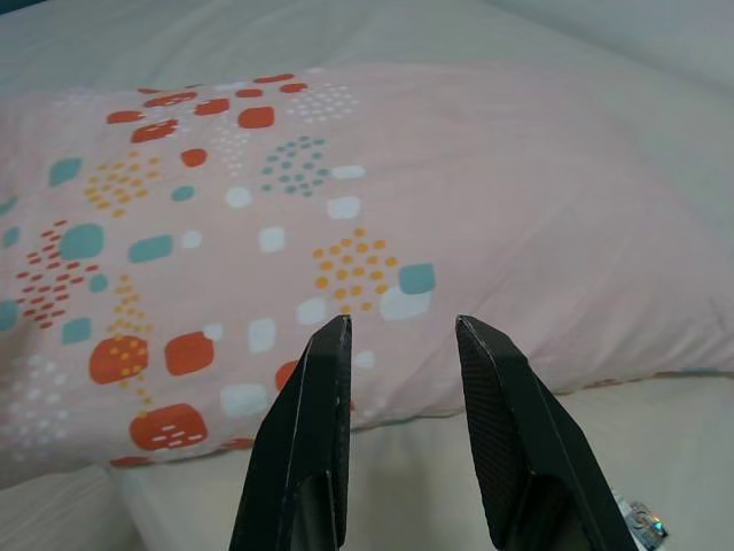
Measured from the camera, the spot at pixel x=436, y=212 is 33cm away.
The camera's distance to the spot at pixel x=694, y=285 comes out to 33cm.
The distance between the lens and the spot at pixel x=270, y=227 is 31cm.
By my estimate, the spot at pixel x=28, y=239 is 31cm from the camera.
